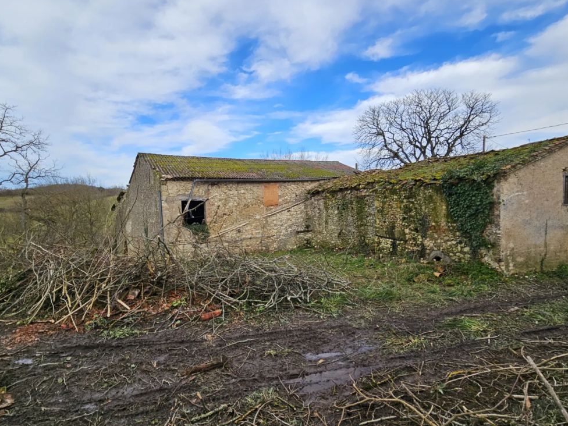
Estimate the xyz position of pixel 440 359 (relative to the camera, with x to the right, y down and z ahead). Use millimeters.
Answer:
(2019, 1894, 3761)

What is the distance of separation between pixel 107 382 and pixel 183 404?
3.54 ft

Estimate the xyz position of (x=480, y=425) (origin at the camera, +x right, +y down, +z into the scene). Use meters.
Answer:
(1.76, 1.91, 2.61)

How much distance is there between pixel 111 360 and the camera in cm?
394

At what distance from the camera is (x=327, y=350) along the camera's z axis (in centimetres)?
419

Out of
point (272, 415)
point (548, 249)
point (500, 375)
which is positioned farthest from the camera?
point (548, 249)

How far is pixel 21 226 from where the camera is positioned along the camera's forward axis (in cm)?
1564

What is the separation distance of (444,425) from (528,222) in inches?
293

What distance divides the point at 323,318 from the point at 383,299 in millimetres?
1671

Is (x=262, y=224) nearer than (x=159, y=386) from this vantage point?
No

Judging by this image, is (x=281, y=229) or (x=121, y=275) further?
(x=281, y=229)

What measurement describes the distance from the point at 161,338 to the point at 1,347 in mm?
2209

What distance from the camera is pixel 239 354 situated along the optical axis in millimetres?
4081

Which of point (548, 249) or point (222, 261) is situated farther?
point (548, 249)

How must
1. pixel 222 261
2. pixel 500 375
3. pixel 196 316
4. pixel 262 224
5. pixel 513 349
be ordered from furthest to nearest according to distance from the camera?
pixel 262 224 > pixel 222 261 > pixel 196 316 > pixel 513 349 > pixel 500 375

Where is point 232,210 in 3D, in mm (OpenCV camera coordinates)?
(-2162, -77, 12443)

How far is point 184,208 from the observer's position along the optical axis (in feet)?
38.1

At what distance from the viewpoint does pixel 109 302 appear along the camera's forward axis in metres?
5.32

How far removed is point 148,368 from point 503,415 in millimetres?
3845

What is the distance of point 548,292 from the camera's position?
259 inches

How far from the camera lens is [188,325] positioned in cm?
509

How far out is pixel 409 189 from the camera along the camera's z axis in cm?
957

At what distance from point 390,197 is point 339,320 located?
246 inches
